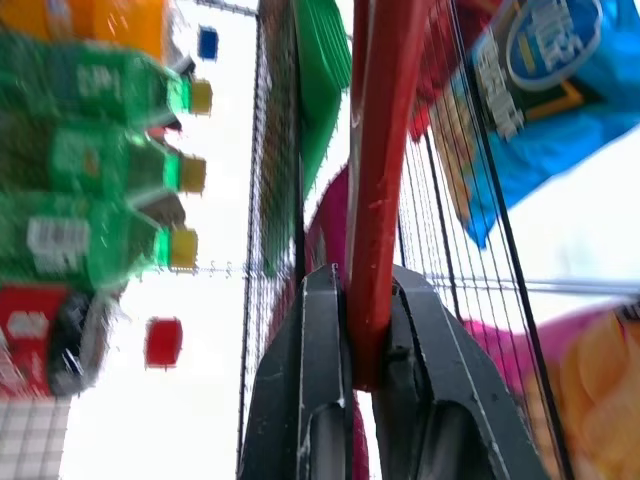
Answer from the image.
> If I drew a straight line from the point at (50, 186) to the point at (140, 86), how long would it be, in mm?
I'd say 95 mm.
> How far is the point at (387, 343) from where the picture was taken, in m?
Approximately 0.069 m.
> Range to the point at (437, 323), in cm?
I'd estimate 6.9 cm.
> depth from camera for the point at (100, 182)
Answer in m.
It's roughly 0.265 m from the lens.
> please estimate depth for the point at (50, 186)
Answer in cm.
About 25.7 cm.
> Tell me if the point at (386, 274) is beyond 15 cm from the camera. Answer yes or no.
No.
